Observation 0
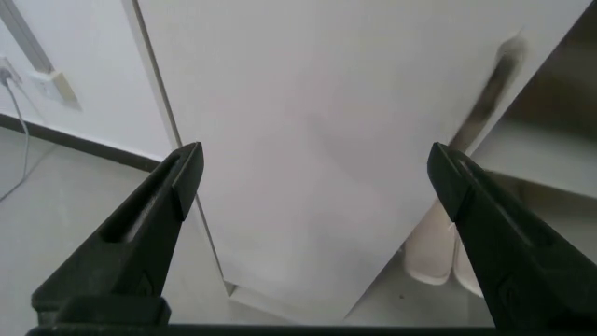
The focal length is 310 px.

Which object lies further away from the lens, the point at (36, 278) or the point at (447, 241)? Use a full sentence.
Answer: Measured from the camera, the farther of the point at (36, 278) and the point at (447, 241) is the point at (36, 278).
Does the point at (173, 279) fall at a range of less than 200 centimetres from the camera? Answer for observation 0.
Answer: yes
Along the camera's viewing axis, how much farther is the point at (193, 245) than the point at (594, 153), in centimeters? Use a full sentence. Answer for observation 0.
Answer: The point at (193, 245) is farther from the camera than the point at (594, 153) by 54.6 centimetres.
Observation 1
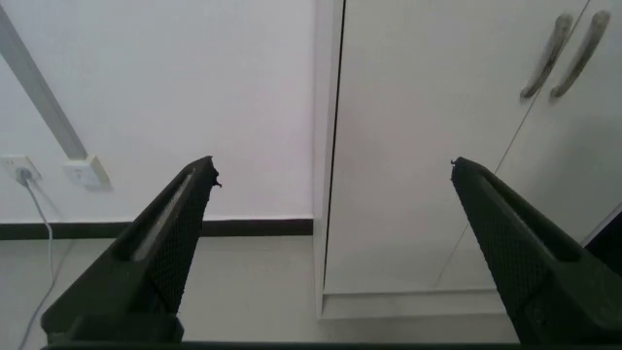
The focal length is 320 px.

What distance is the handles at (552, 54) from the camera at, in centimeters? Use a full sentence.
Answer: Looking through the camera, the handles at (552, 54) are about 32.8 centimetres away.
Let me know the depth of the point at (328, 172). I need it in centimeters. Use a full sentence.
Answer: From the viewpoint of this photo, the point at (328, 172) is 43.4 centimetres away.
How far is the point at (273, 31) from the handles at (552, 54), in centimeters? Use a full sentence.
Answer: The actual distance between the point at (273, 31) and the handles at (552, 54) is close to 41.8 centimetres.
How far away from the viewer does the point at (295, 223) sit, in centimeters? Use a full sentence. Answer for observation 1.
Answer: The camera is separated from the point at (295, 223) by 87.5 centimetres.
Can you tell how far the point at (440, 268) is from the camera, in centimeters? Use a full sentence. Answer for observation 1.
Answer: Measured from the camera, the point at (440, 268) is 61.7 centimetres away.
